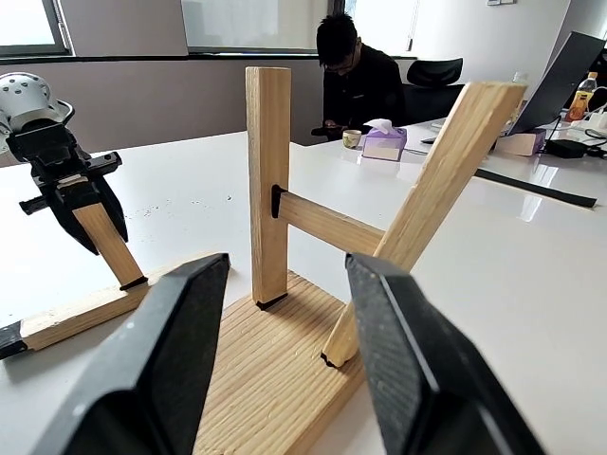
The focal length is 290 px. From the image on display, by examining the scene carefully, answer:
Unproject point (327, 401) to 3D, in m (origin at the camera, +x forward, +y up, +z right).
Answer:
(0.203, -0.111, 0.020)

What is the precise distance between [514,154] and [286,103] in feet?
2.754

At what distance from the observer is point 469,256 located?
396 millimetres

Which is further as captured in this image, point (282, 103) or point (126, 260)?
point (126, 260)

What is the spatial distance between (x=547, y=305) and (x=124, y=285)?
0.462 m

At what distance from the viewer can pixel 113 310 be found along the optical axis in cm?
29.1

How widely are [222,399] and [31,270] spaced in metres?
0.330

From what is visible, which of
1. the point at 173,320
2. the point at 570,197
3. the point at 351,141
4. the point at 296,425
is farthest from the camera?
the point at 351,141

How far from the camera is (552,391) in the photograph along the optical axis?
23.9 cm

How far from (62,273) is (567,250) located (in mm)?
679

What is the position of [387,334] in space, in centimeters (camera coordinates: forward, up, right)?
(6.8, -2.1, 2.1)

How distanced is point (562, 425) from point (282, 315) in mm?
236

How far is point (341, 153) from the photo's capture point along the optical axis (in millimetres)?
788

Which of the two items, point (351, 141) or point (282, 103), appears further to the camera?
point (351, 141)

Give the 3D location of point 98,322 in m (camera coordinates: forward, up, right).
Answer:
(0.286, -0.078, -0.199)

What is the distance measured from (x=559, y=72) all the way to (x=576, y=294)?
656 mm

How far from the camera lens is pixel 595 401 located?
23.0 cm

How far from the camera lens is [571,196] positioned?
1.820ft

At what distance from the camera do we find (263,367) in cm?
22.3

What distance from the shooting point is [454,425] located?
0.052 metres

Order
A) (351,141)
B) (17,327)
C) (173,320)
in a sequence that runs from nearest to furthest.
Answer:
(173,320)
(17,327)
(351,141)

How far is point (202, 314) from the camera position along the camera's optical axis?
3.13 inches

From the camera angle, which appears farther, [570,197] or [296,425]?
[570,197]
